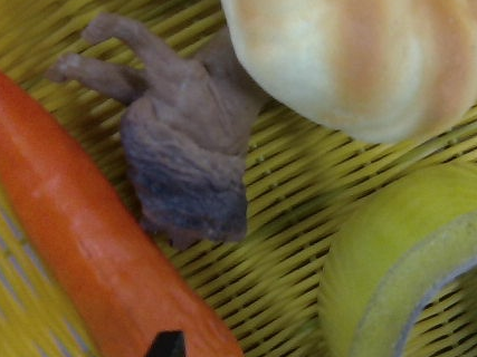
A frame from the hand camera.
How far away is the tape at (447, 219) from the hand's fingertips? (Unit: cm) Approx. 4.9 centimetres
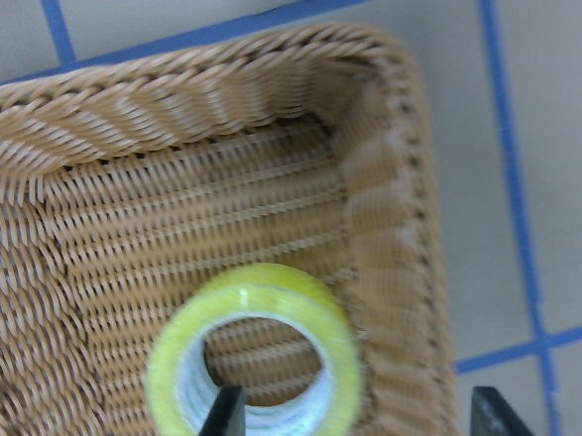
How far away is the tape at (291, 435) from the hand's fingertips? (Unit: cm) Approx. 10.6 centimetres
